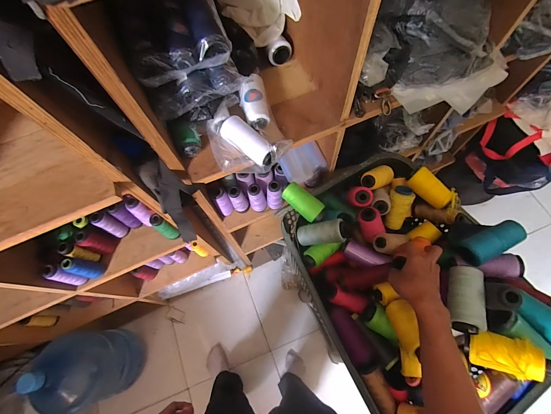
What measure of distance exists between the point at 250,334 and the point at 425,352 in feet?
3.343

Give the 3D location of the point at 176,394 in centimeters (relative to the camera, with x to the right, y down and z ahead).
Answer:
(-43.7, 82.4, 116.5)

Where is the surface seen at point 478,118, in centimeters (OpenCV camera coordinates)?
(64.4, -27.9, 83.9)

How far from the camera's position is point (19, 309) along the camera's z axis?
0.722 metres

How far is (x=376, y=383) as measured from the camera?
0.518m

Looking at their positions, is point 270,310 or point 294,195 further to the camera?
point 270,310

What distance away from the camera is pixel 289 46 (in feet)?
1.882

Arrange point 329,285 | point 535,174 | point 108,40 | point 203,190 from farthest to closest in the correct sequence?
1. point 535,174
2. point 203,190
3. point 329,285
4. point 108,40

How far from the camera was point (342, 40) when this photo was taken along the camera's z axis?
41.2cm

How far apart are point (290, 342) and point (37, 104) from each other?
48.34 inches

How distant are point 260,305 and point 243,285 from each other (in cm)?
12.8

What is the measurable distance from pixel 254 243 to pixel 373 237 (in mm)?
564

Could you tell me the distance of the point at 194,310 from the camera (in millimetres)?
1294

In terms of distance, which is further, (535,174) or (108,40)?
(535,174)

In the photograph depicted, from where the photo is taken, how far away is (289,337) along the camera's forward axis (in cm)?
122.9

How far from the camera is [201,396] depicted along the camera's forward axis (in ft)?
3.771

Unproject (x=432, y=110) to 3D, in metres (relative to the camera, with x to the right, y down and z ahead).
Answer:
(0.422, -0.260, 0.711)

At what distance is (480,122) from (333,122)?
633 mm

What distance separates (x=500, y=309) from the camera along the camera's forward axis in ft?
1.449

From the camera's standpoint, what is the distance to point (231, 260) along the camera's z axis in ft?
4.011

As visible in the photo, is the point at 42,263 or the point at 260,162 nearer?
the point at 260,162

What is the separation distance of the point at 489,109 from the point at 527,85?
0.119 meters

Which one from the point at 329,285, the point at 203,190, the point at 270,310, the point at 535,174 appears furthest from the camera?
the point at 270,310
